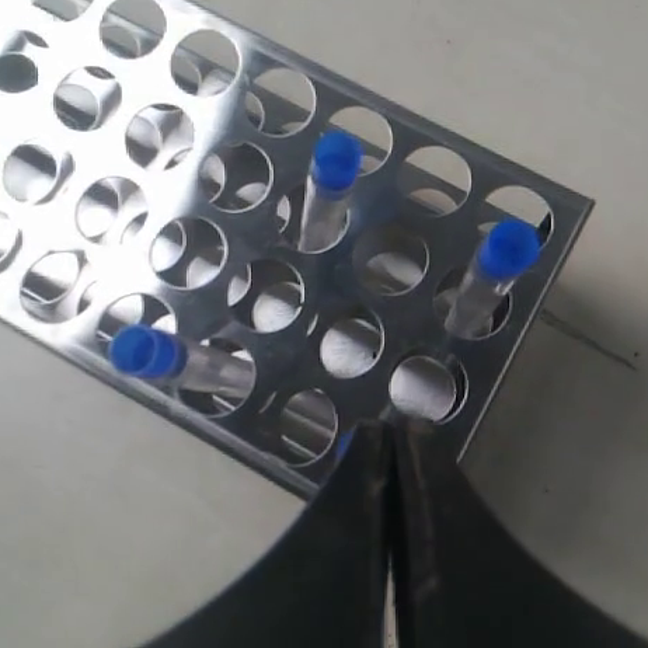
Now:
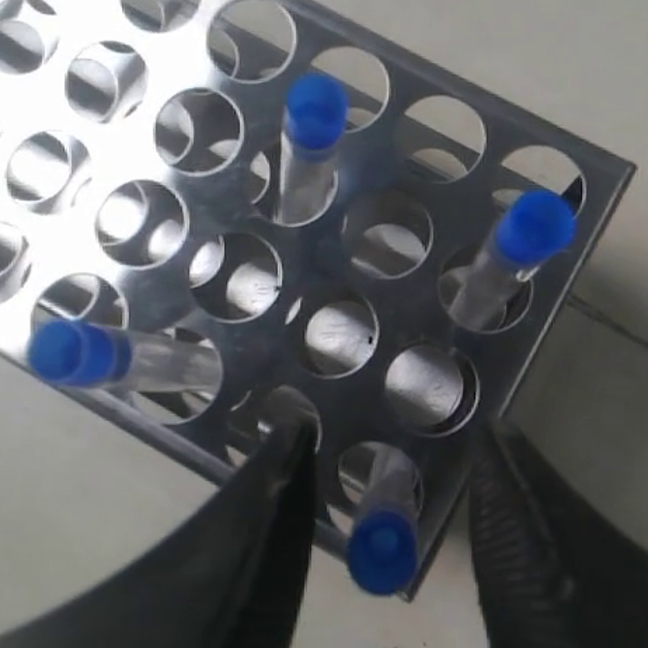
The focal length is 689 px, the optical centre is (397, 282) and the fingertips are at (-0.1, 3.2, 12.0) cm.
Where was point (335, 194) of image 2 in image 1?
[348, 227]
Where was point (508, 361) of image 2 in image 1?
[492, 363]
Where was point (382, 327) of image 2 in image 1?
[387, 335]
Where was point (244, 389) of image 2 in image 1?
[271, 389]
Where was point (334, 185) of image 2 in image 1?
[347, 220]
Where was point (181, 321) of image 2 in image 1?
[220, 332]
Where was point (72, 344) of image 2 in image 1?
[144, 344]
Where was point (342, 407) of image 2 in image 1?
[354, 402]
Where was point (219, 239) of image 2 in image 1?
[247, 267]
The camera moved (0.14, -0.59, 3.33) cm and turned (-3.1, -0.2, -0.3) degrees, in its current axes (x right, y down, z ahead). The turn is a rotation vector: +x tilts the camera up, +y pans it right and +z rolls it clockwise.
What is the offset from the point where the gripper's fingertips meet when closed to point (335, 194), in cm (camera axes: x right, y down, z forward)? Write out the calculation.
In image 1: (348, 227)
Lens distortion: small
Corrected for the turn = (348, 227) rotated by (3.1, 0.2, 0.3) degrees = (351, 189)
Disparity in x = 351 - 335 = 16 px
Pixels from centre = 351 - 397 = -46 px
Depth = (focal length · move right - pixels from centre · move ahead) / disparity = (689 · 0.14 - (-46) · 3.33) / 16 = (96.46 - (-153.18)) / 16 = 249.64 / 16 = 15.6 cm
Right of the camera = (x - centre x) · depth / focal length = (335 - 397) · 15.6 / 689 = -1.4 cm
Down from the camera = (y - centre y) · depth / focal length = (194 - 282) · 15.6 / 689 = -2.0 cm
From the fingertips = (right, down, depth) - fingertips = (-1.4, -2.0, 15.6) - (-0.1, 3.2, 12.0) = (-1.3, -5.2, 3.6) cm
Would closing now pinch that exact spot? no
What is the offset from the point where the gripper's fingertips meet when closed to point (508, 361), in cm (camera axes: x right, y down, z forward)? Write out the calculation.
In image 1: (492, 363)
Lens distortion: small
Corrected for the turn = (492, 363) rotated by (3.1, 0.2, 0.3) degrees = (494, 326)
Disparity in y = 326 - 361 = -35 px
Pixels from centre = 326 - 282 = 44 px
Depth = (focal length · move down - pixels from centre · move ahead) / disparity = (689 · (-0.59) - 44 · 3.33) / (-35) = (-406.51 - 146.52) / (-35) = -553.03 / (-35) = 15.8 cm
Right of the camera = (x - centre x) · depth / focal length = (508 - 397) · 15.8 / 689 = 2.5 cm
Down from the camera = (y - centre y) · depth / focal length = (361 - 282) · 15.8 / 689 = 1.8 cm
From the fingertips = (right, down, depth) - fingertips = (2.5, 1.8, 15.8) - (-0.1, 3.2, 12.0) = (2.6, -1.4, 3.8) cm
Would closing now pinch that exact spot? no
